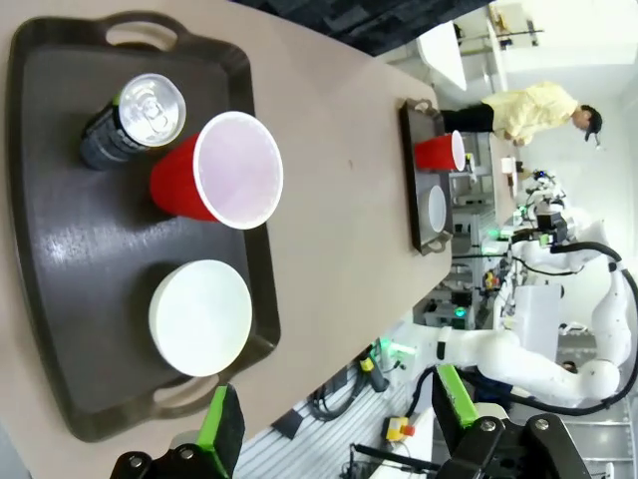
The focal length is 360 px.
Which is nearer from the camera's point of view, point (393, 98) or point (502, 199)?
point (393, 98)

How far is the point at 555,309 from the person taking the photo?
1884 millimetres

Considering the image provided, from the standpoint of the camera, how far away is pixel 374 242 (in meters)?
0.70

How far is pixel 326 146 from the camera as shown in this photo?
0.57 meters

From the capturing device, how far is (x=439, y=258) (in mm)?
1038

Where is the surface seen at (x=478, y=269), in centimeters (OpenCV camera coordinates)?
(108.9, 16.9, 230.5)

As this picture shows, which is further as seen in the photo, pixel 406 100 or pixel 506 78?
pixel 506 78

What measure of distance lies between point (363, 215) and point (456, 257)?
2032 millimetres

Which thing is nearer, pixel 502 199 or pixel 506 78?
pixel 502 199

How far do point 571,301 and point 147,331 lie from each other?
4163 millimetres

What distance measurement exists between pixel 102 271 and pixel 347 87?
527 mm

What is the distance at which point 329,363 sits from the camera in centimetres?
58.8

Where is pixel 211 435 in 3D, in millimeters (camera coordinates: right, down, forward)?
(-35, 63, 106)

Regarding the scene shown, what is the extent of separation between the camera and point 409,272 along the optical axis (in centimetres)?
85.2

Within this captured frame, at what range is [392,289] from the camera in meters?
0.77

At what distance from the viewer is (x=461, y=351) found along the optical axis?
936 mm

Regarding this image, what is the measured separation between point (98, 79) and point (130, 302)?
0.717 feet

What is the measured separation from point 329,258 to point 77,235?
391 mm

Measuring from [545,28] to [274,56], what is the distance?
160.97 inches

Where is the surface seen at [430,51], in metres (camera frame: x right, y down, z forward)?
(0.386, -0.668, 1.086)

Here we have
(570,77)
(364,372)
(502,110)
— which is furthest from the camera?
(570,77)

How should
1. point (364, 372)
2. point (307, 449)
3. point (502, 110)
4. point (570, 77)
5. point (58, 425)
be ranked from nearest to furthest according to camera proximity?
1. point (58, 425)
2. point (307, 449)
3. point (364, 372)
4. point (502, 110)
5. point (570, 77)

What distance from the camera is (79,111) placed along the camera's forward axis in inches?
10.34
